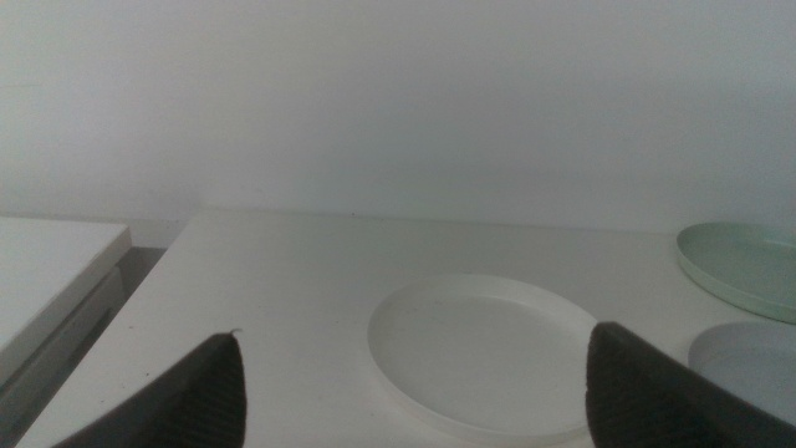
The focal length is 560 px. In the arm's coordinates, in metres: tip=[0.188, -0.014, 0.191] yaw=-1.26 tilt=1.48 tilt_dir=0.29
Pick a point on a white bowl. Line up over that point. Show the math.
White bowl: at (479, 349)
Where the gripper would land: below the image
Error right in the image ~ 0.081 m
Error up in the image ~ 0.256 m
Image right, in the arm's axes = (cos(yaw), sin(yaw)) = (cos(-1.26), sin(-1.26)) = (0.306, -0.952)
Image up, in the arm's axes = (-sin(yaw), cos(yaw)) = (0.952, 0.306)
Move = error right * image right + error up * image up = 0.081 * (0.306, -0.952) + 0.256 * (0.952, 0.306) = (0.268, 0.001) m
New position = tip + move = (0.188, -0.014) + (0.268, 0.001) = (0.456, -0.013) m
Distance to move = sqrt(0.268**2 + 0.001**2) = 0.268 m
Lined up before the move (within 0.02 m)? 0.268 >= 0.02, so no
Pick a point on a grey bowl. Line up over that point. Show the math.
Grey bowl: at (746, 355)
Where the gripper would land: below the image
Error right in the image ~ 0.298 m
Error up in the image ~ 0.265 m
Image right, in the arm's axes = (cos(yaw), sin(yaw)) = (cos(-1.26), sin(-1.26)) = (0.306, -0.952)
Image up, in the arm's axes = (-sin(yaw), cos(yaw)) = (0.952, 0.306)
Move = error right * image right + error up * image up = 0.298 * (0.306, -0.952) + 0.265 * (0.952, 0.306) = (0.343, -0.203) m
New position = tip + move = (0.188, -0.014) + (0.343, -0.203) = (0.531, -0.217) m
Distance to move = sqrt(0.343**2 + (-0.203)**2) = 0.399 m
Lined up before the move (within 0.02 m)? 0.399 >= 0.02, so no
